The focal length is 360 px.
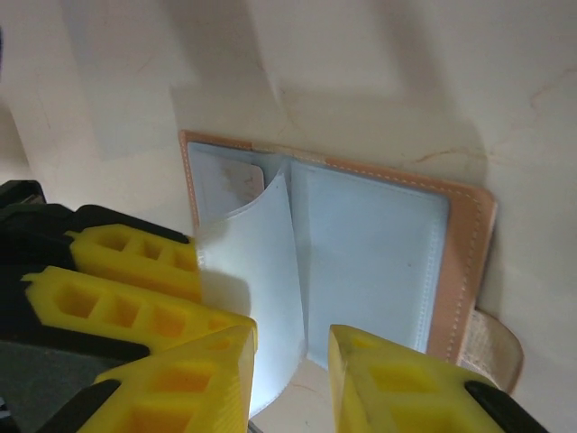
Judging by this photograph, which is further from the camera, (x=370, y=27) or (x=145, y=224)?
(x=145, y=224)

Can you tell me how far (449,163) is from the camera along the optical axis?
4.05 inches

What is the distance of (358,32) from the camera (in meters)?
0.11

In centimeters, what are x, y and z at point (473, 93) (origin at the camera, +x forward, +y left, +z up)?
(9.3, -4.9, 3.2)

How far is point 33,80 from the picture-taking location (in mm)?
399

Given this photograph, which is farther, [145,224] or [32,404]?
[145,224]

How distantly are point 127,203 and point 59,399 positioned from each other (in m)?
0.24

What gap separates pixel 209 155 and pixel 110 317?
0.10 metres

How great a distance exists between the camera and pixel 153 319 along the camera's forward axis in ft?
0.33

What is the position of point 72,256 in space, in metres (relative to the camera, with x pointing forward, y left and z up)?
(0.109, 0.067, -0.012)

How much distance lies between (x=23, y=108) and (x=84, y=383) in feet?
1.78

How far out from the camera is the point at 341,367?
74 millimetres

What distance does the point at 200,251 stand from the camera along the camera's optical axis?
10.8cm

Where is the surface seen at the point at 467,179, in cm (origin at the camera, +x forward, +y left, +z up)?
(10.1, -5.2, 1.0)

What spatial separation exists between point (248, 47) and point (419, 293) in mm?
115

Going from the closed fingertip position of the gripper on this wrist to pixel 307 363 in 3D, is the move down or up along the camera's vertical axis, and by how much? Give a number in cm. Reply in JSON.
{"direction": "down", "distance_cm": 4.5}

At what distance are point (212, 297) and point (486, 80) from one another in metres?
0.10

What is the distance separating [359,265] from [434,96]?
0.06 m

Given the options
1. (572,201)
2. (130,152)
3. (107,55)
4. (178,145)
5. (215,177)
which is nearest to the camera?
(572,201)

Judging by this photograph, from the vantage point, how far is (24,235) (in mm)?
107

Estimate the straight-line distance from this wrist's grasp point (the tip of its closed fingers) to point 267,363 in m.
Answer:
0.04

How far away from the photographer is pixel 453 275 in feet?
0.35

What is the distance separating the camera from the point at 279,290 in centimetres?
12.9

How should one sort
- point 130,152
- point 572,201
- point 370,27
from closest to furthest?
point 572,201
point 370,27
point 130,152

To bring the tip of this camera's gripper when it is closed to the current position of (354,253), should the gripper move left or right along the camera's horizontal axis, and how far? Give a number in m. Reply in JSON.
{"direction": "right", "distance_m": 0.023}

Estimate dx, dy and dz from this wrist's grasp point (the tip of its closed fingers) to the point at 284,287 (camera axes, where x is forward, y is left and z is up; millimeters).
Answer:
(39, 2, 7)

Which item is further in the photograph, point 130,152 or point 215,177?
point 130,152
